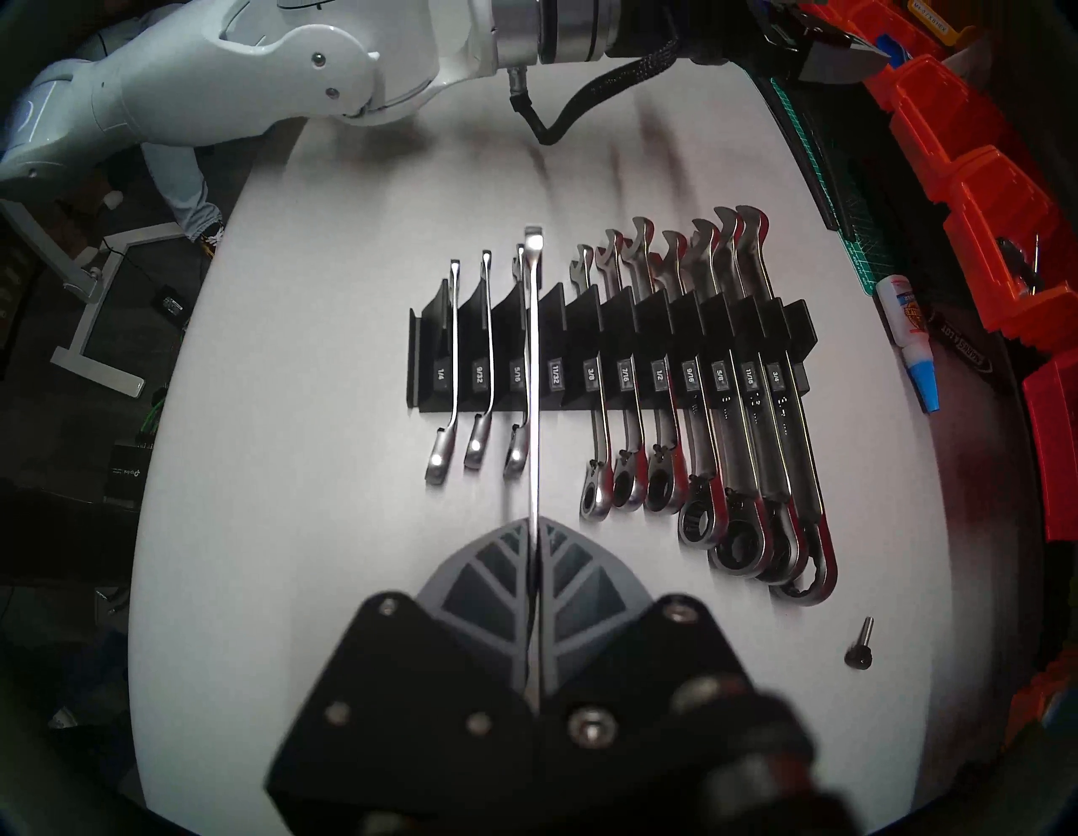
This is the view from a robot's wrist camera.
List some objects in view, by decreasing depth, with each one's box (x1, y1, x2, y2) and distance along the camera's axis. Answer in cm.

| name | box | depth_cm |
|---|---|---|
| green cutting mat | [770, 79, 901, 295] | 30.4 |
| white glue bottle | [875, 275, 939, 413] | 26.4 |
| black wrench holder | [406, 279, 816, 413] | 20.6 |
| metal bolt | [844, 617, 874, 670] | 19.2 |
| metal bolt | [663, 600, 699, 624] | 7.4 |
| metal bolt | [324, 701, 350, 727] | 5.2 |
| metal bolt | [465, 711, 493, 737] | 5.2 |
| metal bolt | [567, 706, 617, 749] | 5.1 |

